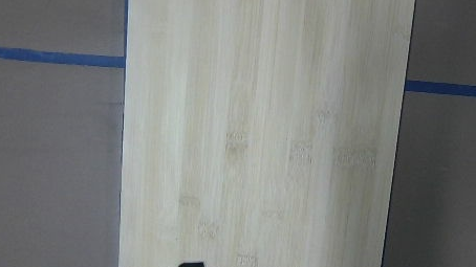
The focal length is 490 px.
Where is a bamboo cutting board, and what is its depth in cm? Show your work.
Location: (265, 71)
Endpoints: (123, 128), (394, 155)
Size in the image = √((394 − 123)² + (155 − 128)²) = 272 px
Physical size ≈ 24.4 cm
Distance = focal length × physical size ÷ size in the image = 490 × 24.4 ÷ 272 = 44.0 cm
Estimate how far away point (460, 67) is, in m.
0.43
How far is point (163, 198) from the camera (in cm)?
44.5
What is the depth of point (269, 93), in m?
0.43
